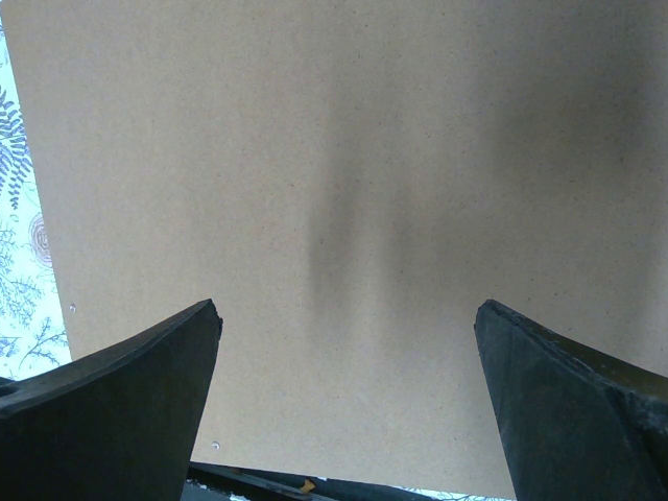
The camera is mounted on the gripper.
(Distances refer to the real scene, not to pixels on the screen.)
* **est. distance the spot at [484, 398] to the spot at [84, 390]:** 175 millimeters
* **depth reading for the spot at [206, 291]:** 264 millimeters
* **farther of the spot at [484, 398] and the spot at [233, 234]:** The spot at [233, 234]
* **depth of the spot at [432, 328]:** 211 millimeters
* **spatial distance the spot at [243, 270] to the spot at [233, 234]:** 21 millimeters
